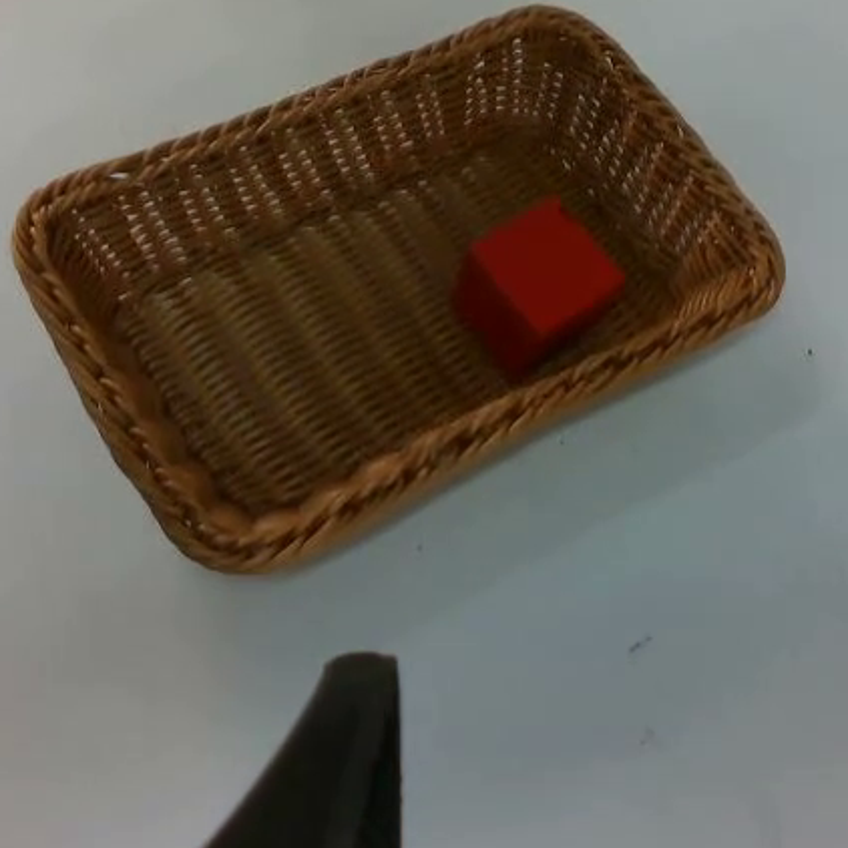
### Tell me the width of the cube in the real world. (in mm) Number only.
65

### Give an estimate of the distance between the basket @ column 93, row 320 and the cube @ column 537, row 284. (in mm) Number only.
182

